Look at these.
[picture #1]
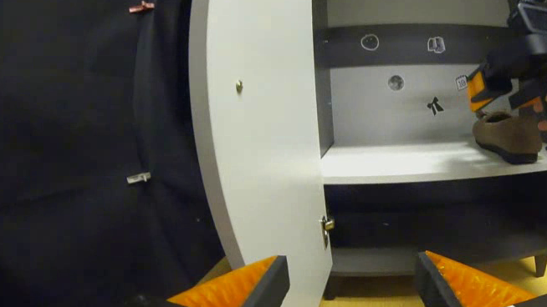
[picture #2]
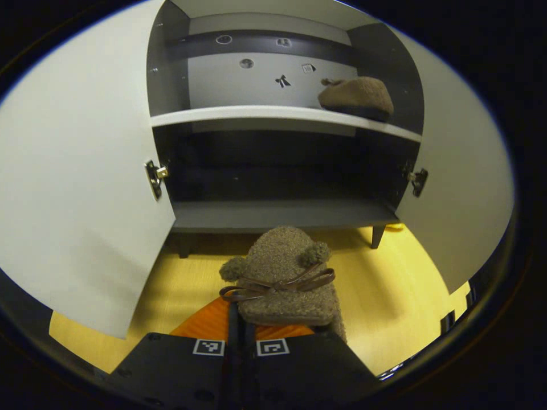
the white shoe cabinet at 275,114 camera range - 21.6 centimetres.
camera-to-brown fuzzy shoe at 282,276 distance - 11.7 centimetres.
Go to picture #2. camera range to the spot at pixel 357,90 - 20.3 centimetres.
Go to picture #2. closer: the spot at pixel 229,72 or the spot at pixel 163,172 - The spot at pixel 163,172.
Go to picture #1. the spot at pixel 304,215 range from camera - 32.9 centimetres.
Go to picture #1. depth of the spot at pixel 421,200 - 61.9 centimetres.
